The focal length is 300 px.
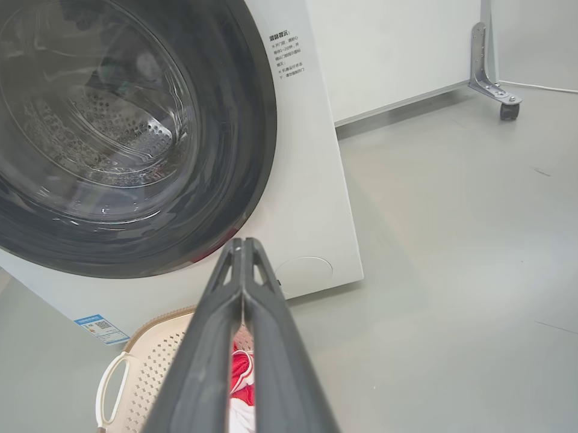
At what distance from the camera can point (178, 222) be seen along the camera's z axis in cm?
42.7

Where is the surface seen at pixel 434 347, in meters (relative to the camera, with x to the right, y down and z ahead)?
(0.232, 0.210, 0.485)

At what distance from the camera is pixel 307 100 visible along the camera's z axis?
0.38 meters

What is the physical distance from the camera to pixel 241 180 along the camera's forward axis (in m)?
0.41

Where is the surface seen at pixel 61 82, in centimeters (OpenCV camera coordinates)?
(-28.8, -17.1, 35.6)

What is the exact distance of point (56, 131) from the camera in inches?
15.21

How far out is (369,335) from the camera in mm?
528

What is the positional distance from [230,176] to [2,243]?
0.37 m

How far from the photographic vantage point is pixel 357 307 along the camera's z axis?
1.898 feet

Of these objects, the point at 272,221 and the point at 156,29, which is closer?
the point at 156,29

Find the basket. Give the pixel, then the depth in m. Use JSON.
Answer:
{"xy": [149, 361], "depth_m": 0.484}

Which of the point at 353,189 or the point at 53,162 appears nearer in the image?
the point at 53,162

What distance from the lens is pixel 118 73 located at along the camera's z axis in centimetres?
36.4

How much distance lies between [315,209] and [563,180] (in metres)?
0.58

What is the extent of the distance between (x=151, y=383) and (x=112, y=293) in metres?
0.18

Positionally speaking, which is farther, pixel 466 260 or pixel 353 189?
pixel 353 189

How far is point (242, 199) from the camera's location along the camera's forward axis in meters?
0.42

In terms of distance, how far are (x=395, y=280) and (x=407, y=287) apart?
2.7 centimetres
